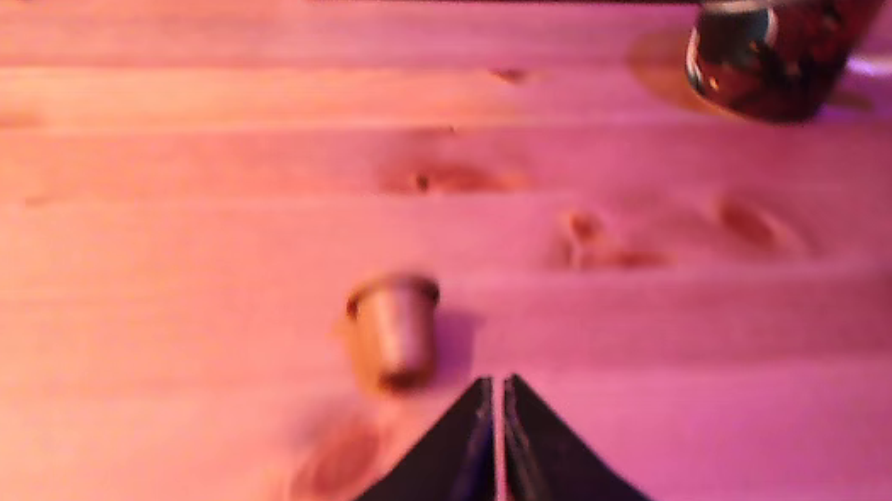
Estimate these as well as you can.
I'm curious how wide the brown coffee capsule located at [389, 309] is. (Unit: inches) It measures about 1.0 in.
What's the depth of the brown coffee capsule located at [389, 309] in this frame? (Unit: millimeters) About 235 mm from the camera.
